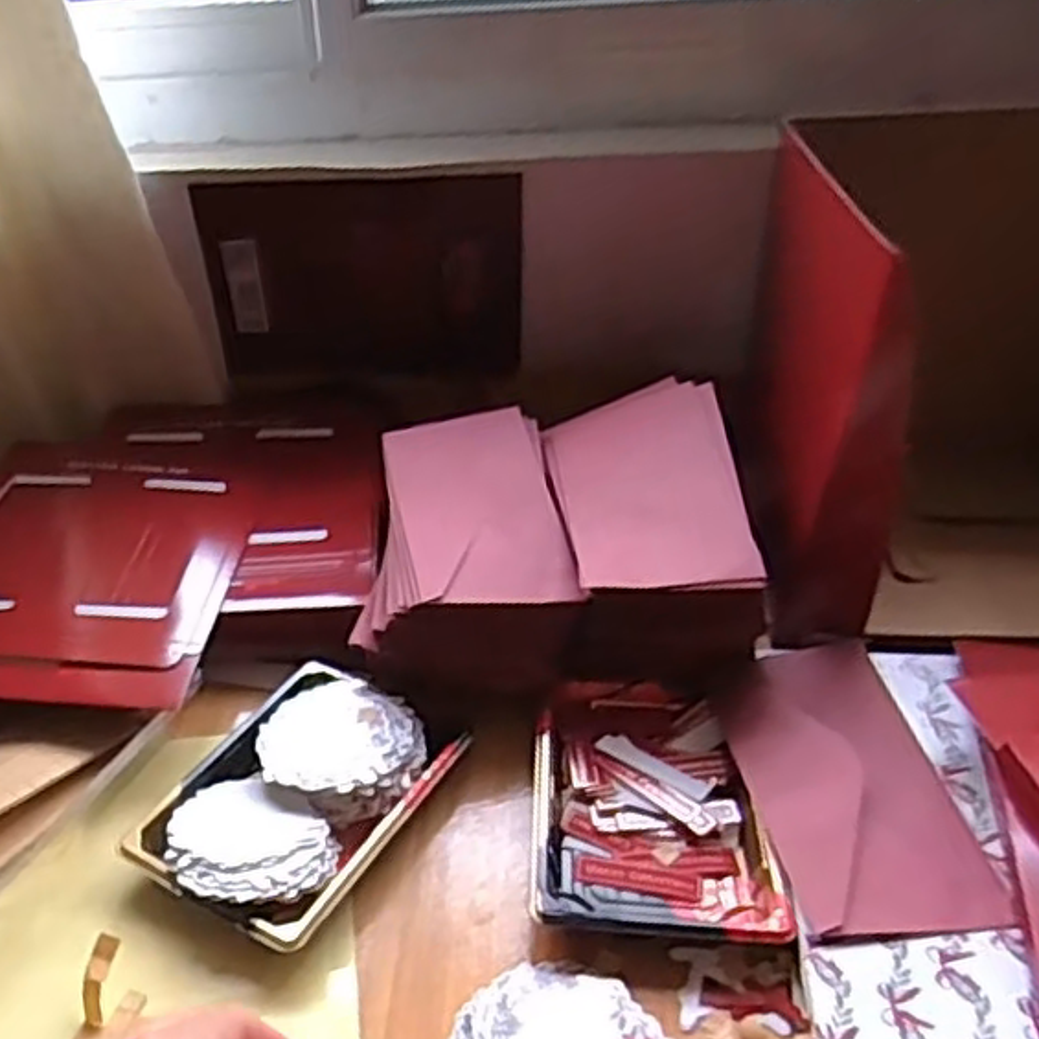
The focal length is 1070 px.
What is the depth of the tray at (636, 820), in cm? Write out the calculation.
Endpoints: (532, 897), (789, 898)
True span ≈ 13.1 cm
Span in the image = √((789 − 532)² + (898 − 897)²) = 257 px
Depth = focal length × true span / span in the image = 1070 × 13.1 / 257 = 54.5 cm
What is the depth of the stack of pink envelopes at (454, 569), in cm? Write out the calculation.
Endpoints: (477, 413), (477, 692)
True span ≈ 17.0 cm
Span in the image = 692 − 413 = 279 px
Depth = focal length × true span / span in the image = 1070 × 17.0 / 279 = 65.2 cm
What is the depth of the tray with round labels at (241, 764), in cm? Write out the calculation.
Endpoints: (355, 676), (173, 894)
True span ≈ 14.7 cm
Span in the image = √((355 − 173)² + (894 − 676)²) = 284 px
Depth = focal length × true span / span in the image = 1070 × 14.7 / 284 = 55.4 cm
